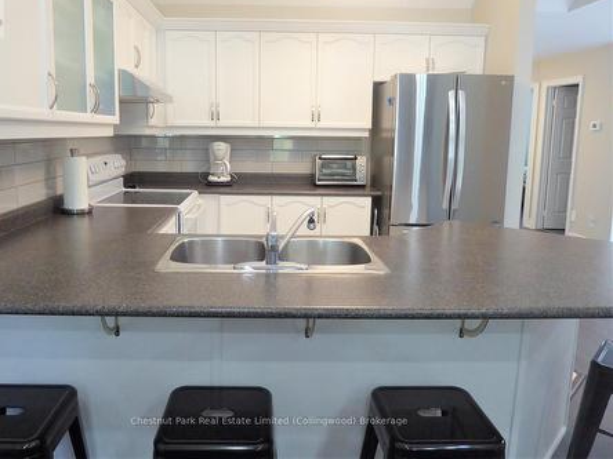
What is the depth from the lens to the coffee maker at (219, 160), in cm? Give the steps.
Edges: (222, 141), (219, 184)
Real span parallel to the image plane ≈ 35.3 cm
Span in pixels = √((222 - 219)² + (184 - 141)²) = 43 px
Focal length ≈ 470 px
Distance from the camera = focal length × real span / span in pixels = 470 × 35.3 / 43 = 385.8 cm
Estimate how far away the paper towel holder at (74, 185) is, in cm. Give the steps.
Edges: (72, 147), (76, 214)
Real span parallel to the image plane ≈ 34.2 cm
Span in pixels = √((76 - 72)² + (214 - 147)²) = 67 px
Distance from the camera = focal length × real span / span in pixels = 470 × 34.2 / 67 = 239.9 cm
